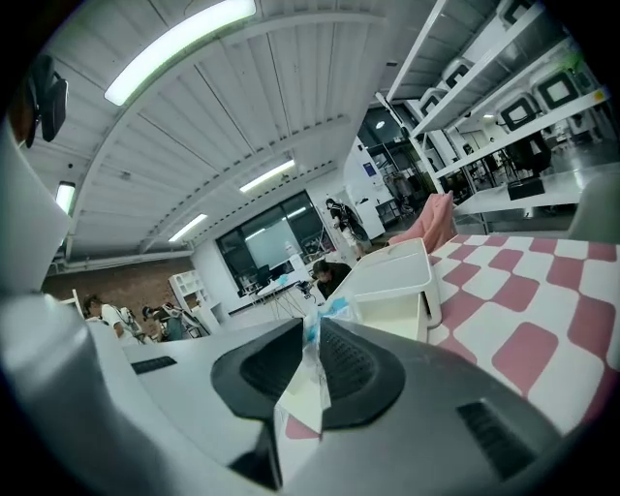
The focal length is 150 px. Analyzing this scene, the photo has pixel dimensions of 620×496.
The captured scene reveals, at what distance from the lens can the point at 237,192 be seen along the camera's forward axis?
11.246ft

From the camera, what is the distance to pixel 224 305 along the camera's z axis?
4386 millimetres

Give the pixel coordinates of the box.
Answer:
[393,313]

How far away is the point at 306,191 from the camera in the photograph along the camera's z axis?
452.8 cm

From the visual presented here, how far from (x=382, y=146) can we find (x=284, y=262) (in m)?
5.462

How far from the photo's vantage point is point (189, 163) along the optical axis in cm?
171.3

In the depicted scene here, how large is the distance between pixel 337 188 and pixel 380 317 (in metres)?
4.666

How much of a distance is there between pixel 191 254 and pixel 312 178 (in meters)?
4.967

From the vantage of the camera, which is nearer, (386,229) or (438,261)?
(438,261)

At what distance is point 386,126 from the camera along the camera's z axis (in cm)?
449.5

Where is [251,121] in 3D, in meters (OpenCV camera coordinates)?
(-0.900, -1.847, 1.669)

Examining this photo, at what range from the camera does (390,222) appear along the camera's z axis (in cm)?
429.5

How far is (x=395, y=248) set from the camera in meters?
0.405

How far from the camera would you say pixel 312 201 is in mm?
4486

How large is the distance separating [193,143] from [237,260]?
3.841m

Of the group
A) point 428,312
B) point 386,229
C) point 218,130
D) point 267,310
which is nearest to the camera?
point 428,312

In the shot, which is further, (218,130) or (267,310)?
(267,310)

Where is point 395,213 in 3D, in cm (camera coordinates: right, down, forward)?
(269.9, -106.2, 428.3)
